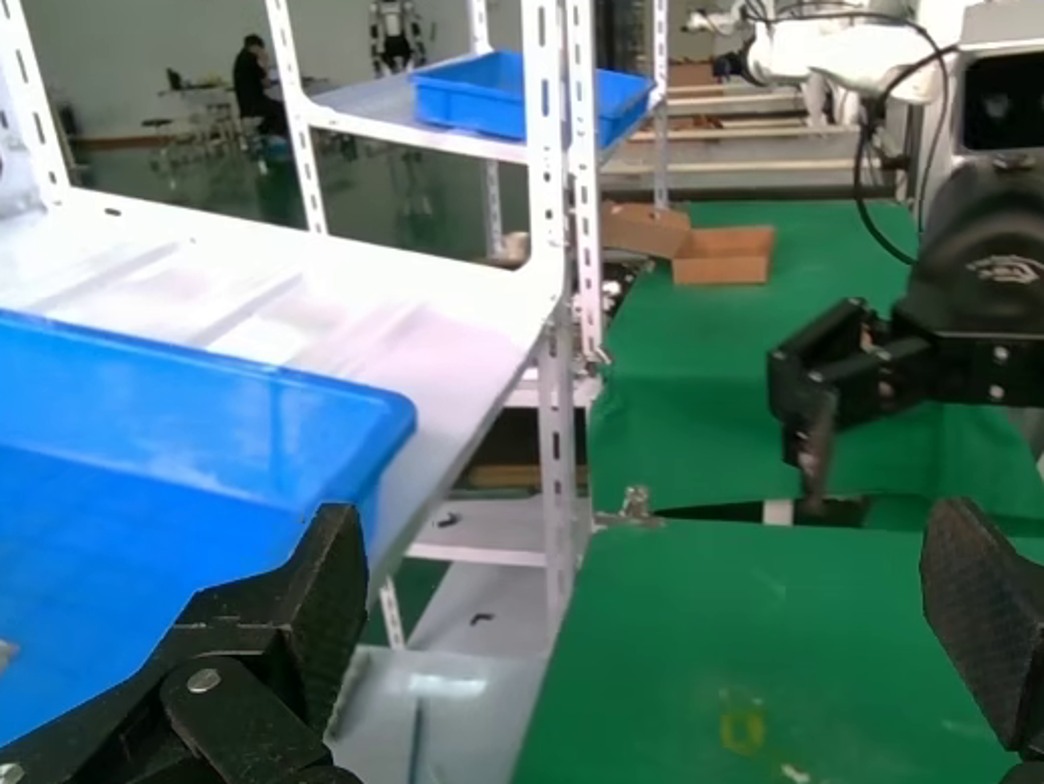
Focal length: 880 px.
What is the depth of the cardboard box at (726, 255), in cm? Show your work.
Physical size ≈ 17.6 cm
Edges: (677, 255), (770, 255)
Apparent size = 770 − 677 = 93 px
Distance = focal length × physical size / apparent size = 880 × 17.6 / 93 = 166.5 cm
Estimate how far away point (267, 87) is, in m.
5.443
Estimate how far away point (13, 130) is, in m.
0.722
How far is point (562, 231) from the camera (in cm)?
70.3
